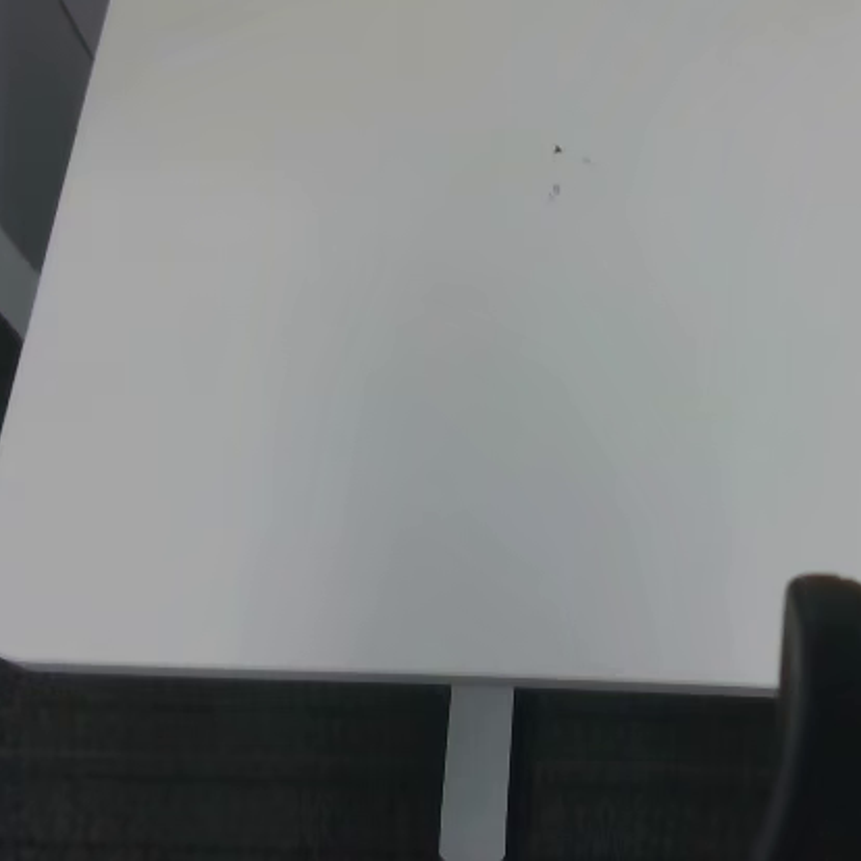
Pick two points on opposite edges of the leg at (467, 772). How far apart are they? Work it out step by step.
True size: about 6.6 cm
Edges: (445, 771), (508, 775)
Apparent size = sqrt((508 - 445)^2 + (775 - 771)^2) = 63 px
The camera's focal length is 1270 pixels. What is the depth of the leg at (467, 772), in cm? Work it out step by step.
Distance = focal length * true size / apparent size = 1270 * 6.6 / 63 = 133.0 cm
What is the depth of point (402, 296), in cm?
52.9
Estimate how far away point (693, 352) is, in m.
0.51
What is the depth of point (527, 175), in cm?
55.5
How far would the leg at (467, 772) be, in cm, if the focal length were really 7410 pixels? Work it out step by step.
Distance = focal length * true size / apparent size = 7410 * 6.6 / 63 = 776.3 cm
